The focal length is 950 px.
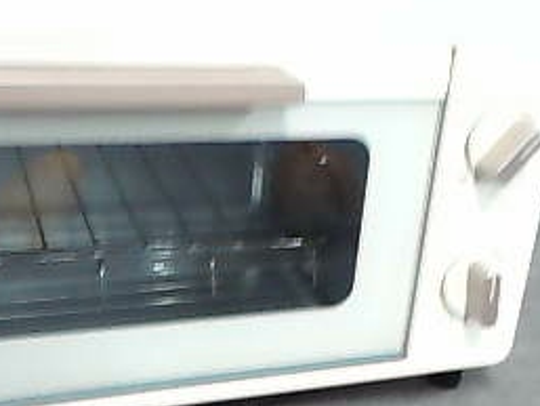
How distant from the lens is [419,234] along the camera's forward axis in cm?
46.1

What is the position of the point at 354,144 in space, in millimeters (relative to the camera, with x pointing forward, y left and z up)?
(430, -38, 26)

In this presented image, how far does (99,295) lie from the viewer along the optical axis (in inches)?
17.05

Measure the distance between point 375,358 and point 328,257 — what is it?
0.067 metres

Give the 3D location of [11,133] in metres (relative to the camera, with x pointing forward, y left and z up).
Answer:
(0.381, 0.100, 0.026)

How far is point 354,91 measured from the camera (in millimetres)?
418

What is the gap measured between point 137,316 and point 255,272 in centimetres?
5.8

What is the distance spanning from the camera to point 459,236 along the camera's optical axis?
46.5 cm

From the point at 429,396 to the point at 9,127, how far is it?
10.78 inches

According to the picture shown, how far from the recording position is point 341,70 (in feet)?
1.348

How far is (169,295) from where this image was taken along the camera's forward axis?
444 mm

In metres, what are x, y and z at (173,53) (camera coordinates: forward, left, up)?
(0.383, 0.037, 0.058)

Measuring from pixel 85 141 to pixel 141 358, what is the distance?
4.34 inches

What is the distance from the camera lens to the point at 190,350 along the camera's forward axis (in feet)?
1.477

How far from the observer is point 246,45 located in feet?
1.287

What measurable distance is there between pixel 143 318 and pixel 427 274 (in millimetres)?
140

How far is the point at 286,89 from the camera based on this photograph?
0.377 m
